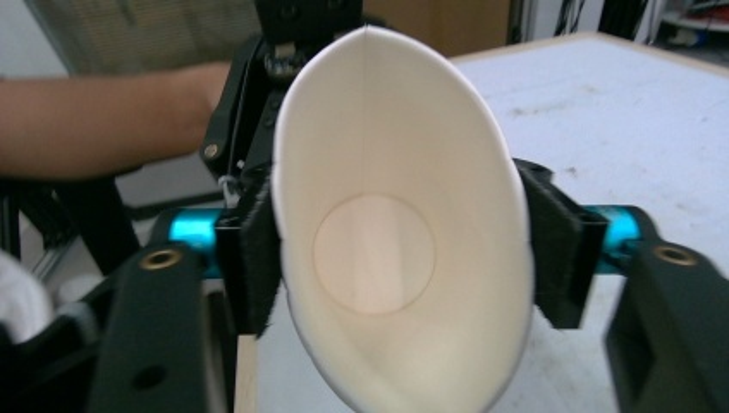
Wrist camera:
<question>Depth reading at the surface at [563, 279]? Round it. Use a full sentence.</question>
<answer>Seen from the camera, the surface at [563, 279] lies at a depth of 3 in.</answer>
<question>Depth reading at the surface at [590, 174]? Round it. Use a full sentence.</question>
<answer>Seen from the camera, the surface at [590, 174] lies at a depth of 12 in.</answer>
<question>Depth reading at the surface at [537, 291]? Round it. Use a full sentence.</question>
<answer>Seen from the camera, the surface at [537, 291] lies at a depth of 4 in.</answer>
<question>Depth reading at the surface at [690, 73]? Round it. Use a full sentence.</question>
<answer>Seen from the camera, the surface at [690, 73] lies at a depth of 17 in.</answer>
<question>Depth reading at the surface at [569, 18]? Round it. Use a full sentence.</question>
<answer>Seen from the camera, the surface at [569, 18] lies at a depth of 45 in.</answer>
